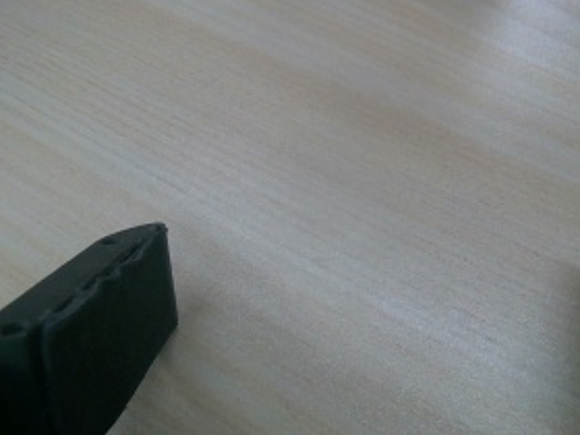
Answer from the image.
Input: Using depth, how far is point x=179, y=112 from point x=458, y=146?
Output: Approximately 78 millimetres
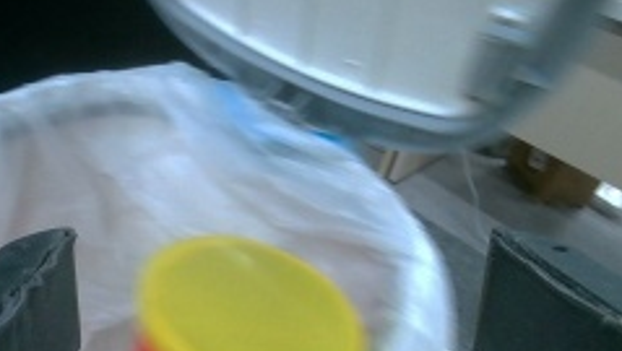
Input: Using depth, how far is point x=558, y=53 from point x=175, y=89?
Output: Approximately 158 millimetres
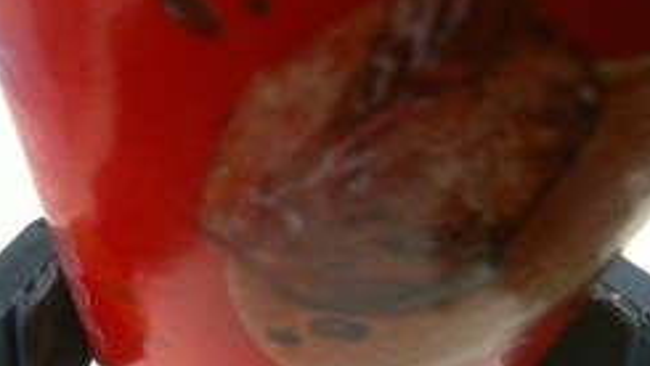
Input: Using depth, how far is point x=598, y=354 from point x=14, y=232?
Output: Approximately 247 millimetres
